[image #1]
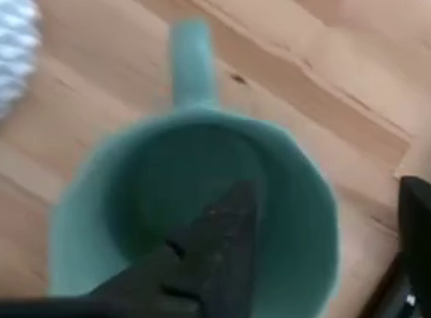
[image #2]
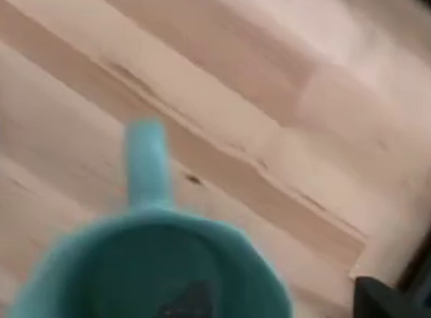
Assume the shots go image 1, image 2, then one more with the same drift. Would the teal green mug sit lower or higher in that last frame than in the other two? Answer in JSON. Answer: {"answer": "lower"}
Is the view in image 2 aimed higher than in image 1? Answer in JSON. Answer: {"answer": "yes"}
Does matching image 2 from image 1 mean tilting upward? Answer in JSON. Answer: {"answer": "yes"}
